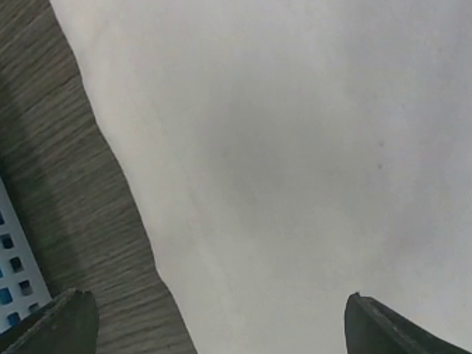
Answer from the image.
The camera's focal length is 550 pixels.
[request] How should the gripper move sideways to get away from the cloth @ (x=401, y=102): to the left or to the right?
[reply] left
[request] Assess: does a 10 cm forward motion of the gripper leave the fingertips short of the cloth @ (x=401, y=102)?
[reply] no
